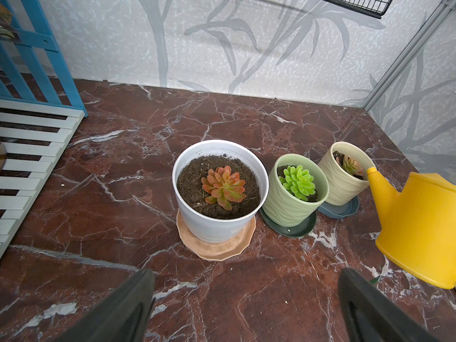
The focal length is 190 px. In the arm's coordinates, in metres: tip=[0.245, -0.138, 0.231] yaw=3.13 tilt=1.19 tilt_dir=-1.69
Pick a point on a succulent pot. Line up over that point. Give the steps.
Succulent pot: at (286, 209)
Spot straight below the gripper: (200, 320)
Offset right in the picture ≈ 0.117 m
Offset up in the picture ≈ 0.140 m
Picture right, in the arm's axes = (cos(yaw), sin(yaw)) = (cos(3.13), sin(3.13)) = (-1.000, 0.012)
Picture up, in the arm's axes = (-sin(yaw), cos(yaw)) = (-0.012, -1.000)
Move = offset right × picture right + offset up × picture up = 0.117 × (-1.000, 0.012) + 0.140 × (-0.012, -1.000) = (-0.119, -0.139) m
New position = tip + move = (0.245, -0.138) + (-0.119, -0.139) = (0.126, -0.277) m
Distance to move = √((-0.119)² + (-0.139)²) = 0.183 m
Lined up already (within 0.02 m)? 0.183 ≥ 0.02, so no
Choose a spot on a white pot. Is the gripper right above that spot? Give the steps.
White pot: at (214, 230)
Spot straight below the gripper: (200, 320)
Offset right in the picture ≈ -0.004 m
Offset up in the picture ≈ 0.078 m
Picture right, in the arm's axes = (cos(yaw), sin(yaw)) = (cos(3.13), sin(3.13)) = (-1.000, 0.012)
Picture up, in the arm's axes = (-sin(yaw), cos(yaw)) = (-0.012, -1.000)
Move = offset right × picture right + offset up × picture up = -0.004 × (-1.000, 0.012) + 0.078 × (-0.012, -1.000) = (0.003, -0.078) m
New position = tip + move = (0.245, -0.138) + (0.003, -0.078) = (0.248, -0.216) m
Distance to move = √(0.003² + (-0.078)²) = 0.078 m
Lined up (within 0.02 m)? 0.078 ≥ 0.02, so no
